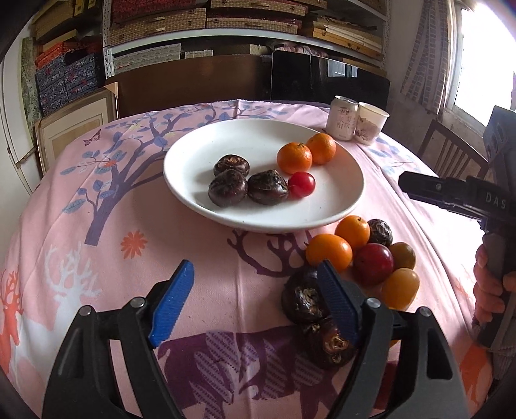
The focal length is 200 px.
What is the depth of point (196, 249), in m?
0.177
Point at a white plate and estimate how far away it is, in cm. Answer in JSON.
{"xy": [257, 140], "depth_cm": 32.2}
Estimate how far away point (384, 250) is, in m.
0.144
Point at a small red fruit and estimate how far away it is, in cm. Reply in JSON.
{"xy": [302, 182], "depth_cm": 21.2}
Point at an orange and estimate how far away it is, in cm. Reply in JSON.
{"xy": [332, 248], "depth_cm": 15.2}
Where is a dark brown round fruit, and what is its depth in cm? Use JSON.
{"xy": [228, 188], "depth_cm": 19.2}
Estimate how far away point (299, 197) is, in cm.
22.5
